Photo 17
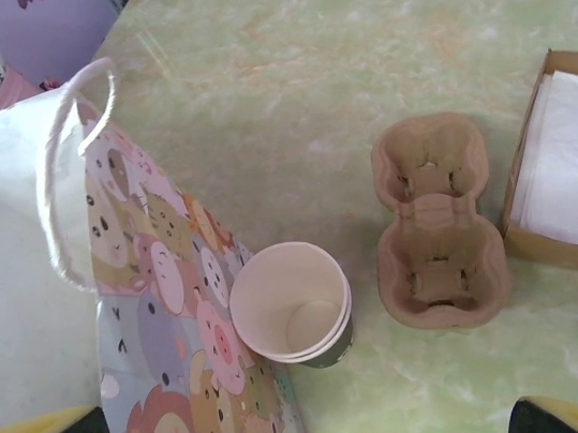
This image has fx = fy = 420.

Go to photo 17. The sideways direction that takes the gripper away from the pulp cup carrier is left.
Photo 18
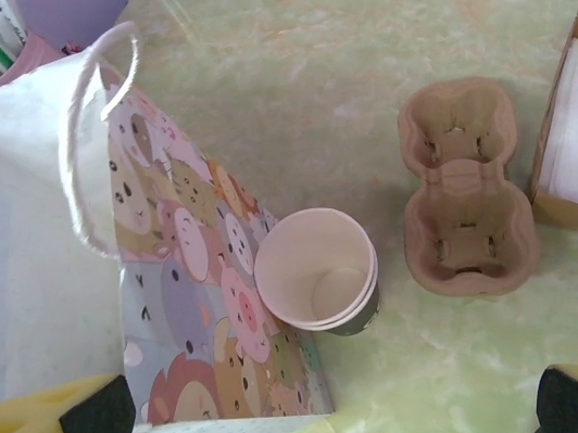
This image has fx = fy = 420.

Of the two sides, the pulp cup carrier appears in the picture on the right.
